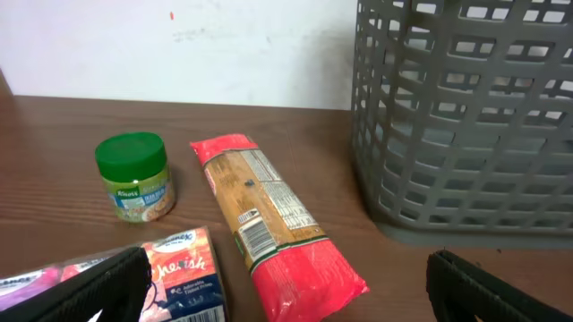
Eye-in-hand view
Range to pixel <544, 292>? Use millimetres. No need to be exact. Answer: 273
Checking: how far is pixel <234, 97> from my camera right now? Use millimetres. No need to be exact. Answer: 609
Between pixel <544, 292> and pixel <529, 28>, how far is it? Use millimetres. No need to be exact. Answer: 247
In three-dimensional space, how far apart are pixel <491, 186> and pixel <427, 165>? Use millimetres. No need to be exact. Answer: 75
What depth does the camera see pixel <299, 220> at? Use millimetres. No need to be exact. Answer: 300
what is distance of pixel <427, 165> to the camera
Use millimetres. No need to be exact. Answer: 254
the depth at pixel <2, 216>? Use millimetres. No need to be exact. Answer: 322
